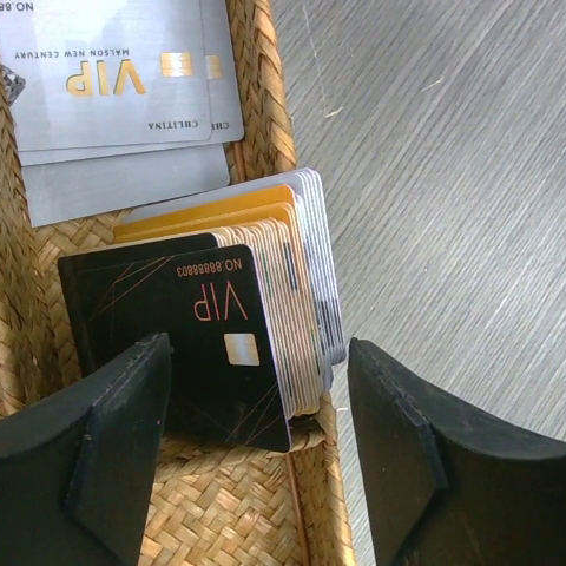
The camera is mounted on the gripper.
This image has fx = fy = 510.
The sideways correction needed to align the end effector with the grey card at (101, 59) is 0.055 meters to the left.
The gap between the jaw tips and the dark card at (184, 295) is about 0.026 meters.
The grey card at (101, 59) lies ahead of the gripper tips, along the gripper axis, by 0.096 meters.
